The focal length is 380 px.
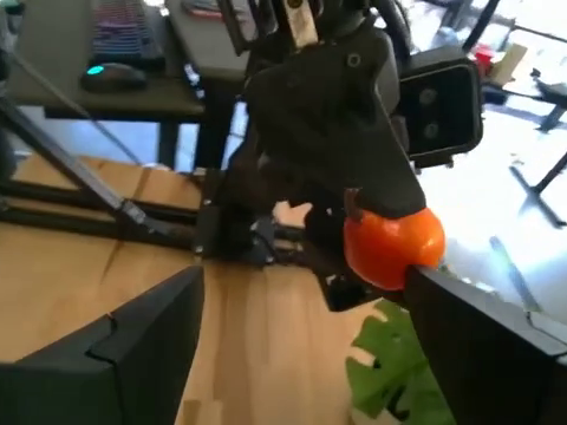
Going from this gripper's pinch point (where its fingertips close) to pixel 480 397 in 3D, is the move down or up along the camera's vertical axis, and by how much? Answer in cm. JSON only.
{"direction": "down", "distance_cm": 1.8}

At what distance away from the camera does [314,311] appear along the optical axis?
55.8 centimetres

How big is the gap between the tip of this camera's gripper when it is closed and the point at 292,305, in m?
0.460

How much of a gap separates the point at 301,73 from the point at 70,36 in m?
0.915

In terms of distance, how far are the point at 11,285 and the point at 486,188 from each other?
3007 millimetres

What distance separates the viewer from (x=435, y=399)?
0.293 m

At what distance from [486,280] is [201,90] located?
1.866 meters

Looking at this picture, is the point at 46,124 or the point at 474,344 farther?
the point at 46,124

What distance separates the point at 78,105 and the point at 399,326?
2.132 ft

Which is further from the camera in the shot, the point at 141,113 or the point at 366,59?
the point at 141,113

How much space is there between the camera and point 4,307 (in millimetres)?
437

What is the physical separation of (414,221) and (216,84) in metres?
0.697

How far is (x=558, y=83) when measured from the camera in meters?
2.210

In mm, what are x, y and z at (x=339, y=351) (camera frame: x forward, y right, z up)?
(520, 76, -188)

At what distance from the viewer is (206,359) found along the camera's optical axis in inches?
18.10

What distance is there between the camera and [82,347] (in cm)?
5.9

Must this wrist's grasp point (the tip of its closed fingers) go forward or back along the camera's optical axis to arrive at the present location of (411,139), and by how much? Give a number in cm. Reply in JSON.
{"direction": "forward", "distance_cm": 9.7}

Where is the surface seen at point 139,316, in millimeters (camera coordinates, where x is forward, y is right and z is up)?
(71, -27, -20)

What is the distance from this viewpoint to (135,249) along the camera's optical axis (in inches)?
21.65

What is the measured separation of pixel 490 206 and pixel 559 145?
155.9 centimetres

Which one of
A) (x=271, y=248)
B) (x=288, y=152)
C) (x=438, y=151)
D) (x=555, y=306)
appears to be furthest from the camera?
(x=555, y=306)

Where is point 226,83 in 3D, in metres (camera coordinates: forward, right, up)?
(0.733, -0.110, 0.249)

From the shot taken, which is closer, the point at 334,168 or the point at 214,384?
the point at 334,168

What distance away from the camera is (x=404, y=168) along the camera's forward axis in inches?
4.30

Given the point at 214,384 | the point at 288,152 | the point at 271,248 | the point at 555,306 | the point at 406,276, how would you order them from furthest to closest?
1. the point at 555,306
2. the point at 271,248
3. the point at 214,384
4. the point at 288,152
5. the point at 406,276

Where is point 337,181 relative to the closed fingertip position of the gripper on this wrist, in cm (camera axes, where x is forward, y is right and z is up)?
(0.7, 0.8, 2.8)

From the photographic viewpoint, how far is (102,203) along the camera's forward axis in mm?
512
